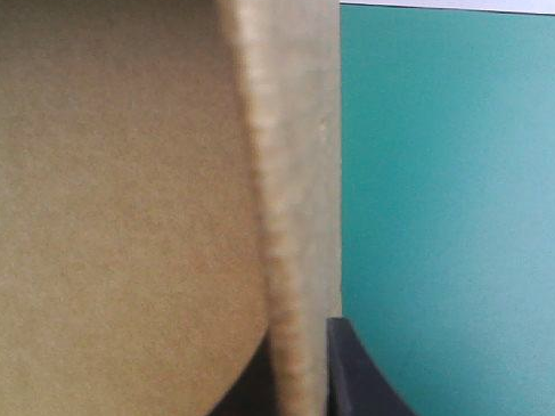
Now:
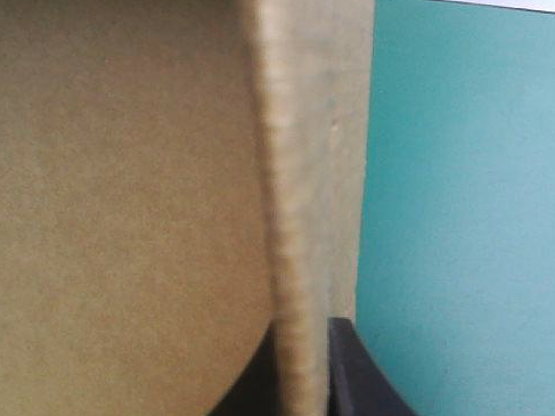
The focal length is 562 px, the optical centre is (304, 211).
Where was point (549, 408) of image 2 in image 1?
[499, 373]
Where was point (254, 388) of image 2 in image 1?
on the gripper
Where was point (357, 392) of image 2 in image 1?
on the gripper
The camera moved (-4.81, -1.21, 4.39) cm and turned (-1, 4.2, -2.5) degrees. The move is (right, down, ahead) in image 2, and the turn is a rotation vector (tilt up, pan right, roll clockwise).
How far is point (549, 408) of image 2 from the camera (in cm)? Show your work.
Match in image 1: (499, 373)
Lens distortion: small
Without the rotation = (499, 373) rotated by (1, -4.2, 2.5) degrees = (446, 366)
Shift in x = 446 - 549 = -103 px
Pixels from centre = 446 - 304 = 142 px
Depth = (focal length × move right - pixels from centre × move ahead) / shift = (562 × (-4.81) - 142 × 4.39) / (-103) = (-2703.22 - 623.38) / (-103) = -3326.6 / (-103) = 32.3 cm
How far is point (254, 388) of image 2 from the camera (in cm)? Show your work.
Match in image 1: it moves with the camera, so can't triangulate
Depth by eye ≈ 8.9 cm
